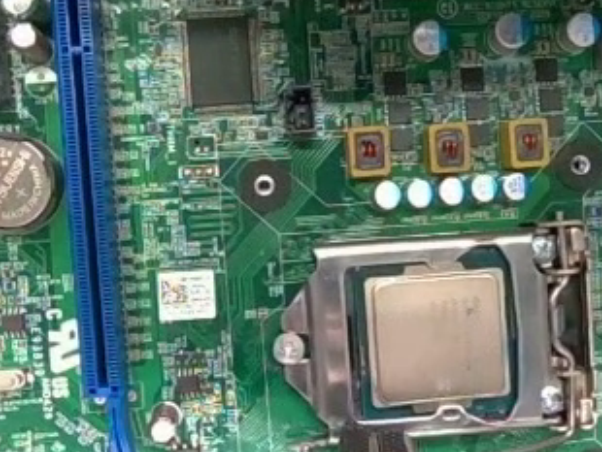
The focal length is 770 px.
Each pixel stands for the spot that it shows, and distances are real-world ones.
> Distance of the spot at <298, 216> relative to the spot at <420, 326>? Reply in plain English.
The vector from the spot at <420, 326> to the spot at <298, 216> has a length of 3.8 cm.
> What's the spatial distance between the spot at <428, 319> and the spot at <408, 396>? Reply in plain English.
The direct distance between the spot at <428, 319> and the spot at <408, 396> works out to 1.9 cm.
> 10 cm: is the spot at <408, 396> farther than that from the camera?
Yep
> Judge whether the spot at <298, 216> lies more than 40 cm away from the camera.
Nope
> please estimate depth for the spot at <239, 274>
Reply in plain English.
The spot at <239, 274> has a depth from the camera of 18.0 cm.
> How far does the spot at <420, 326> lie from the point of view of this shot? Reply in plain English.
Judging by eye, the spot at <420, 326> is 17.7 cm from the camera.
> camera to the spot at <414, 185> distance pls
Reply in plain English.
From the viewpoint of this photo, the spot at <414, 185> is 17.2 cm away.
